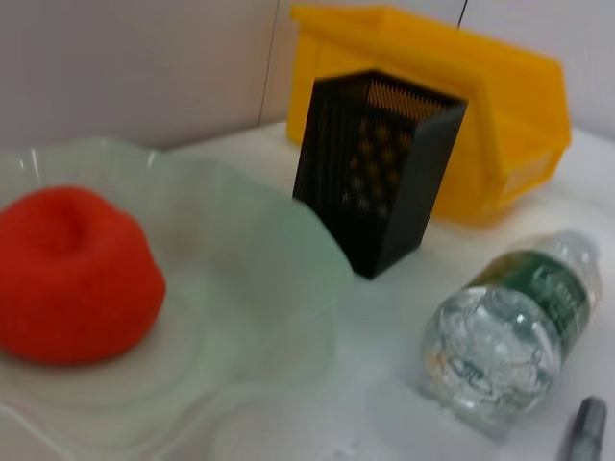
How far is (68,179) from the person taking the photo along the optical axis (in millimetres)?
330

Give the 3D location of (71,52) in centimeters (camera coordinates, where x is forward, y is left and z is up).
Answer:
(39.4, 15.3, 12.1)

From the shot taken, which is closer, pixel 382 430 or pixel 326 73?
pixel 382 430

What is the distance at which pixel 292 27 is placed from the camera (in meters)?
0.553

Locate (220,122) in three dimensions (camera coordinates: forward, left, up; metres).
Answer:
(0.535, 0.074, 0.101)

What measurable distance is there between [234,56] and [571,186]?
1.102ft

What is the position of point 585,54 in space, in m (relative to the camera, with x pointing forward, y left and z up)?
(0.748, -0.359, 0.226)

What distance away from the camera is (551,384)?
0.872ft

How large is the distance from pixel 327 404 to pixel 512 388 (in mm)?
84

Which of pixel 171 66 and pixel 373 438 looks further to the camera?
pixel 171 66

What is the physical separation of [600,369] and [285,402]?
0.184 meters

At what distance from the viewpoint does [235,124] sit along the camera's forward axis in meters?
0.552

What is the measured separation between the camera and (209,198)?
34.0 centimetres

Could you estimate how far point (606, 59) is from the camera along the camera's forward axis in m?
0.737

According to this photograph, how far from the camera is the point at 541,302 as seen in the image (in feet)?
0.895

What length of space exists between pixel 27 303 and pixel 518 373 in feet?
0.687

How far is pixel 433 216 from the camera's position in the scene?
1.493ft

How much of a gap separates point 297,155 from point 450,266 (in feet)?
0.586

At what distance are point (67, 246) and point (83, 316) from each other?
3.2 centimetres

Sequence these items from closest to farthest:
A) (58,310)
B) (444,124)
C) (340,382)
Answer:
1. (58,310)
2. (340,382)
3. (444,124)

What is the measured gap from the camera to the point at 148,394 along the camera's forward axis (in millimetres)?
259

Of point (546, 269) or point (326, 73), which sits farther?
point (326, 73)

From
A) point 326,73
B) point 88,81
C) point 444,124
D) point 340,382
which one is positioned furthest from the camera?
point 326,73
